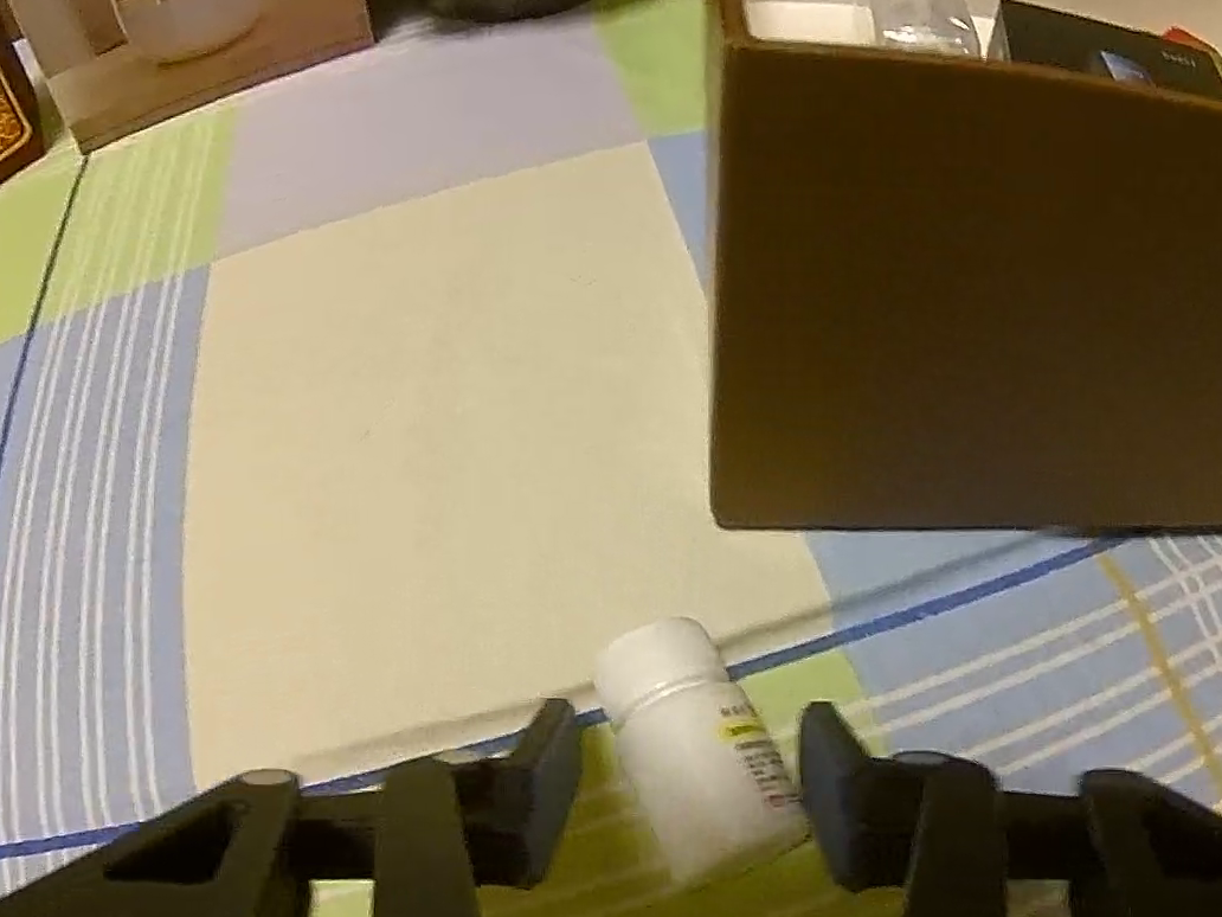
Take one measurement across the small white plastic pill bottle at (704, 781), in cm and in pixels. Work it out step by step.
Physical span: about 4.8 cm
Edges: (625, 632), (748, 862)
Span in the image = sqrt((748 - 625)^2 + (862 - 632)^2) = 261 px
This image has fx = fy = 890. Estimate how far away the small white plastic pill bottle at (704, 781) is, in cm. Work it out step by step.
Distance = focal length * physical span / span in the image = 890 * 4.8 / 261 = 16.4 cm
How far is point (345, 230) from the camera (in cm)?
24.7
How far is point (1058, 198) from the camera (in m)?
0.110
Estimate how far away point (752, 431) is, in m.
0.163
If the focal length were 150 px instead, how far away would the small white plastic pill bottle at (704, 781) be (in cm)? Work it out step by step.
Distance = focal length * physical span / span in the image = 150 * 4.8 / 261 = 2.8 cm
